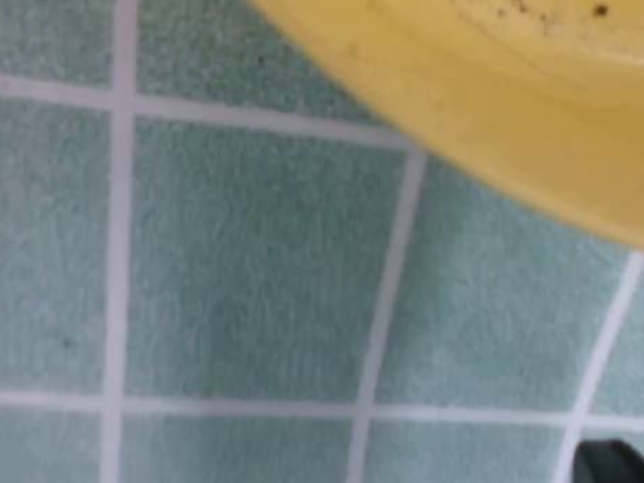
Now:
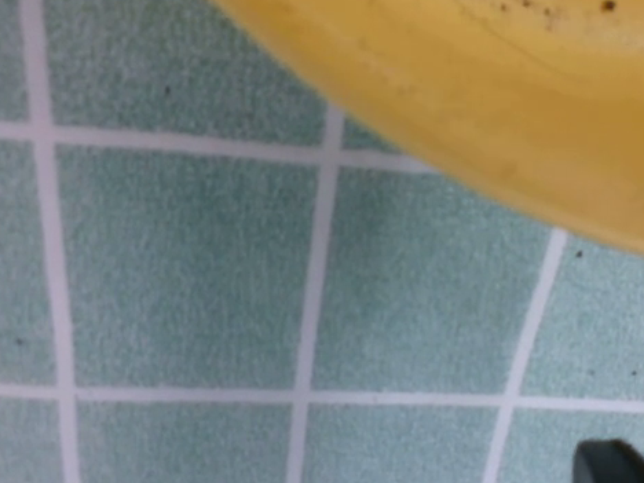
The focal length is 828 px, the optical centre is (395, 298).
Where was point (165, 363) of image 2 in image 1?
[223, 373]
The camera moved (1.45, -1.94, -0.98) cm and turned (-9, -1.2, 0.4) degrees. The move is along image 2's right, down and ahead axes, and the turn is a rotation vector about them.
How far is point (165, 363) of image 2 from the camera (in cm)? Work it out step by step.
In image 1: (223, 373)
Lens distortion: small
Without the rotation = (223, 373) rotated by (9, 1.2, -0.4) degrees = (241, 244)
Disparity in y = 244 - 363 = -119 px
Pixels from centre = 244 - 298 = -54 px
Depth = (focal length * move down - pixels from centre * move ahead) / disparity = (828 * (-1.94) - (-54) * (-0.98)) / (-119) = (-1606.32 - 52.92) / (-119) = -1659.24 / (-119) = 13.9 cm
